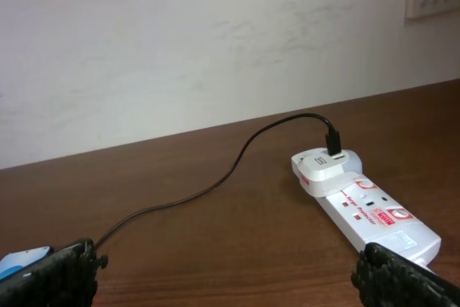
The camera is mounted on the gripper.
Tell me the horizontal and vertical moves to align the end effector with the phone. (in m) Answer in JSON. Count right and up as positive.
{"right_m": -0.290, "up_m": -0.214}

